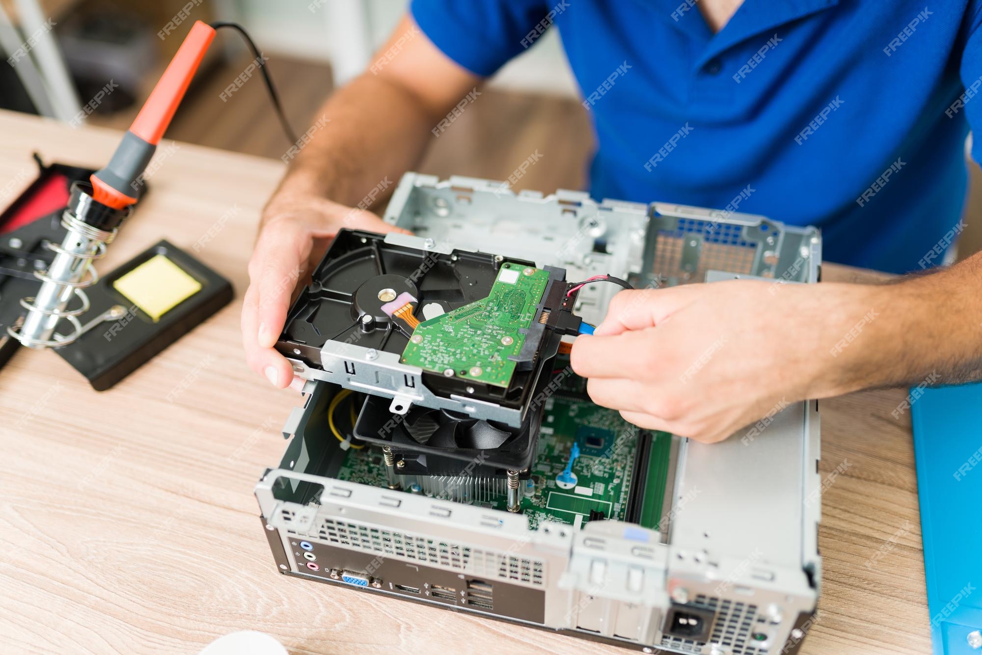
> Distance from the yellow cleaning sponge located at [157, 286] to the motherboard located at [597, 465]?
33.1 cm
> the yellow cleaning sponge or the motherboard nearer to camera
the motherboard
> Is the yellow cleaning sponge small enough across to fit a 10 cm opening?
yes
